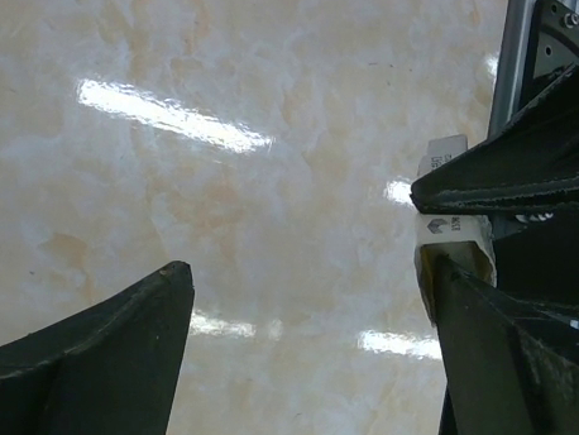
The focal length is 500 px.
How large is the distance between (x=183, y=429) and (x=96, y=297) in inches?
3.47

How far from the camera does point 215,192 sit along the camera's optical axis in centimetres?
28.3

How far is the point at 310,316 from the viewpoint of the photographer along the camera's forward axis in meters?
0.31

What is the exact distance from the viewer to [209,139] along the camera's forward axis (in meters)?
0.28

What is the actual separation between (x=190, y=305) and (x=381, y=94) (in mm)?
237

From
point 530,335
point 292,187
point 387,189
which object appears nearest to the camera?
point 530,335

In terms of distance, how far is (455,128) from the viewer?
37.2 cm

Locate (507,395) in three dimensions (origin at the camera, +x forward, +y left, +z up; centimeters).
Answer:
(8.9, -4.0, -3.2)

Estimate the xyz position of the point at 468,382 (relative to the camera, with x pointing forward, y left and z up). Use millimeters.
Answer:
(111, -41, -38)

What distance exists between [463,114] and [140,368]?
33.5 cm

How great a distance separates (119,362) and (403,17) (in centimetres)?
32.5

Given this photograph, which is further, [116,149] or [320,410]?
[320,410]

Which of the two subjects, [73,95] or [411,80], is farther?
[411,80]

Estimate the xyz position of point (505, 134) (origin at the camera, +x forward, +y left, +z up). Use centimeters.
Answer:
(14.4, -6.4, 2.5)

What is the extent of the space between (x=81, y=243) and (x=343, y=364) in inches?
7.03

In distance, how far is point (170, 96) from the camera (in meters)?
0.27

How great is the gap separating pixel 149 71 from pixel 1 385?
229 mm

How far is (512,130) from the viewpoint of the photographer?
5.65 inches

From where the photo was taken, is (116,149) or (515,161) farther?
(116,149)

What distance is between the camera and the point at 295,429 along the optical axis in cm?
30.7

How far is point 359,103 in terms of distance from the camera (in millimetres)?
330

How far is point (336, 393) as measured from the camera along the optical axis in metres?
0.32

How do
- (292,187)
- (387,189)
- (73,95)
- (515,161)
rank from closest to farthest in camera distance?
(515,161), (73,95), (292,187), (387,189)
